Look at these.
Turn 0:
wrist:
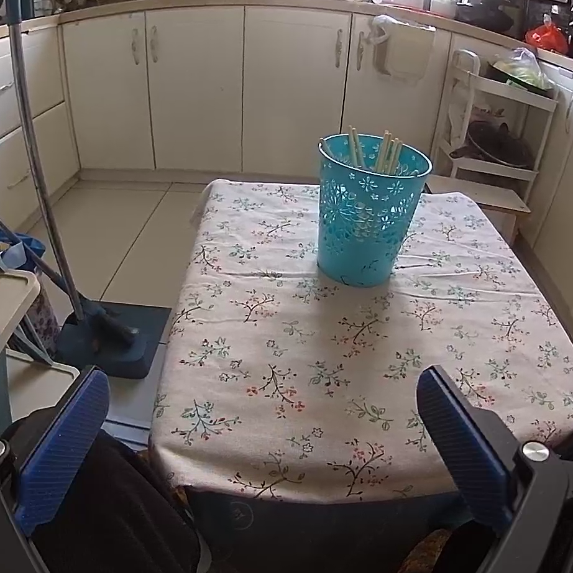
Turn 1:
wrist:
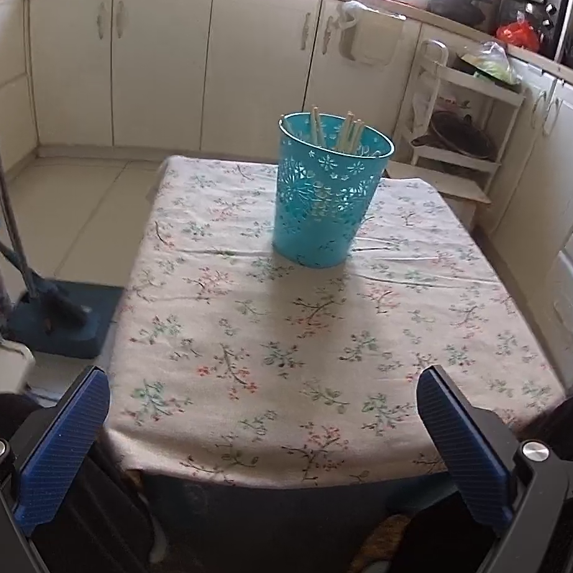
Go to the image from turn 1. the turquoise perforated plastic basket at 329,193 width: 4.5 inches
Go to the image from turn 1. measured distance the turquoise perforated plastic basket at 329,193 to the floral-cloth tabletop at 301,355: 6.7 inches
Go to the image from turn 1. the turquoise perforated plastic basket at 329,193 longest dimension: 7.8 inches
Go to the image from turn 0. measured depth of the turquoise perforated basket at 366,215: 15.8 inches
